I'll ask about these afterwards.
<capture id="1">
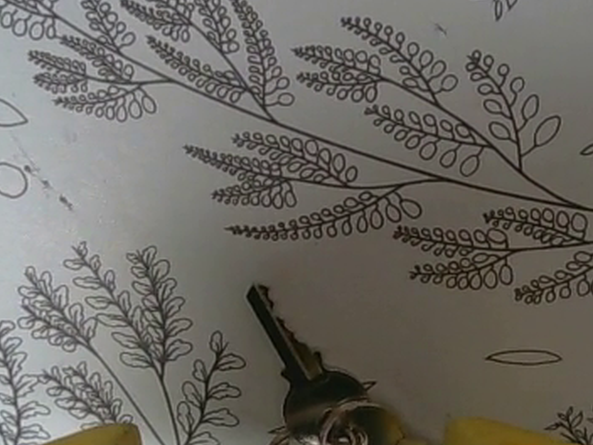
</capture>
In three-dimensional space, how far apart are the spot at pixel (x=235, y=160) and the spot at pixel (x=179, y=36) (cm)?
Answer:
2.0
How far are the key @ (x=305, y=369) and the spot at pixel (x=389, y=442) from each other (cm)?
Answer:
1.8
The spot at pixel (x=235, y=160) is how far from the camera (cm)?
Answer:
9.8
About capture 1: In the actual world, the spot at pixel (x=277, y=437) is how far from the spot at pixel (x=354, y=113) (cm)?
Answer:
5.5
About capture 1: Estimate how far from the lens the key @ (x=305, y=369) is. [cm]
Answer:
10.6
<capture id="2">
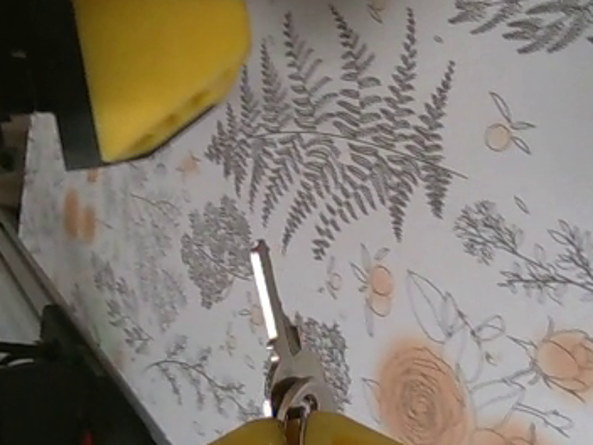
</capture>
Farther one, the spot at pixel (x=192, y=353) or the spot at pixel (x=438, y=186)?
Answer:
spot at pixel (x=192, y=353)
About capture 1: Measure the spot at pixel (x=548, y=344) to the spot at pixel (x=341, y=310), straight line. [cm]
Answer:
3.2
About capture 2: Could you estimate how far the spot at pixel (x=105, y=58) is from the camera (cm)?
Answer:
19.3
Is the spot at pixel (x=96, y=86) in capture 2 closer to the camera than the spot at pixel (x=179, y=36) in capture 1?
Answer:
no
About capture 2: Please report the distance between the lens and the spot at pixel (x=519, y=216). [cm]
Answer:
18.8
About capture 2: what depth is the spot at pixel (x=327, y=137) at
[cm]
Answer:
25.7
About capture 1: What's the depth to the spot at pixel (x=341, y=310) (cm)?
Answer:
10.3
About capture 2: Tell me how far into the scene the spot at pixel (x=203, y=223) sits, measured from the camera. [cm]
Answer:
33.5
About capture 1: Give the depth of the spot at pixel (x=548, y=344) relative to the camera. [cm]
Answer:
10.1
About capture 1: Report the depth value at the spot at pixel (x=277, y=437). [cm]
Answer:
11.0
